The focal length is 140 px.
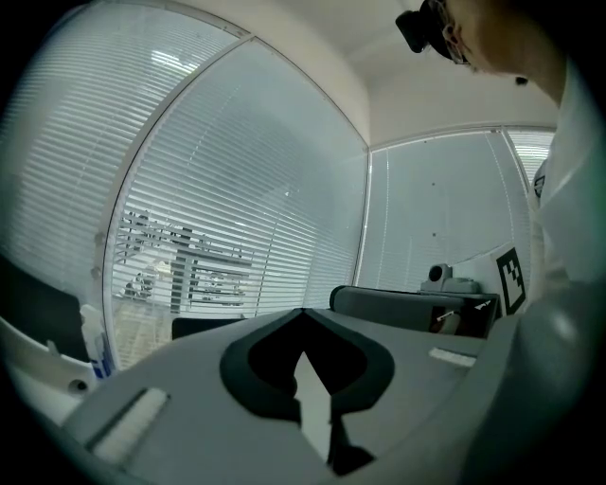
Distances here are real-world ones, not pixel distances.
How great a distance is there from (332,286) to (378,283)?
32.4cm

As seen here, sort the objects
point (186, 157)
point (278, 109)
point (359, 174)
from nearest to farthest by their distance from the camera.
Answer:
1. point (186, 157)
2. point (278, 109)
3. point (359, 174)

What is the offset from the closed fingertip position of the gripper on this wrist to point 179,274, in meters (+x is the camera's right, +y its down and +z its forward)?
(-0.360, 0.041, 0.216)

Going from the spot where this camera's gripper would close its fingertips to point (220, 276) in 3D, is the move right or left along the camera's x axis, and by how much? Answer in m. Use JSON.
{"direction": "left", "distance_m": 0.271}

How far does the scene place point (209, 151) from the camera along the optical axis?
35.5cm

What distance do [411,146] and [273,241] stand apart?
1231 mm

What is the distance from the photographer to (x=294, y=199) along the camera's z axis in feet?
1.928

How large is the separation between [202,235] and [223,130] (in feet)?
1.170

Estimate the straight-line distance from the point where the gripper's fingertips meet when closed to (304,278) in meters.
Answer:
0.550

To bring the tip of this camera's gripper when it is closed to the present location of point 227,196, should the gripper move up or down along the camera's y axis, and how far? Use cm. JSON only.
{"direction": "up", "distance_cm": 19.5}

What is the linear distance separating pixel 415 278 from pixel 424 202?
48.3cm

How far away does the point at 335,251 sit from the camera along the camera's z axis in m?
0.796

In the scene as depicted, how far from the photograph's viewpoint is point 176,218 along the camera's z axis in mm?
317

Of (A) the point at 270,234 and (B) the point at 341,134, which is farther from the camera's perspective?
(B) the point at 341,134

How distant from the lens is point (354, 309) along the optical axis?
9.5 cm

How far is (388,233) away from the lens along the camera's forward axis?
0.874 metres

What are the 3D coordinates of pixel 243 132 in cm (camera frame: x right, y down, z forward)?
(-21.3, -39.1, 41.7)

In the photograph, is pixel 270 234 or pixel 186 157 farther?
pixel 270 234

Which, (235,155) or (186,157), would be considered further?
(235,155)

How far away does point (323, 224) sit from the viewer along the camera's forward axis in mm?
717

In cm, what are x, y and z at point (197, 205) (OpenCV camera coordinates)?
(-30.8, -10.5, 35.4)

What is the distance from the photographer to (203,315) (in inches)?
14.25

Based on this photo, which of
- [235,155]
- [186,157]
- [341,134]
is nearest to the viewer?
[186,157]

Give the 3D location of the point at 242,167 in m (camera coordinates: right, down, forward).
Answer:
(-0.206, -0.252, 0.435)

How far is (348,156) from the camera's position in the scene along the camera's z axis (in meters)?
0.861

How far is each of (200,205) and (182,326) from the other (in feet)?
1.158

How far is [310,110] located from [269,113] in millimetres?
287
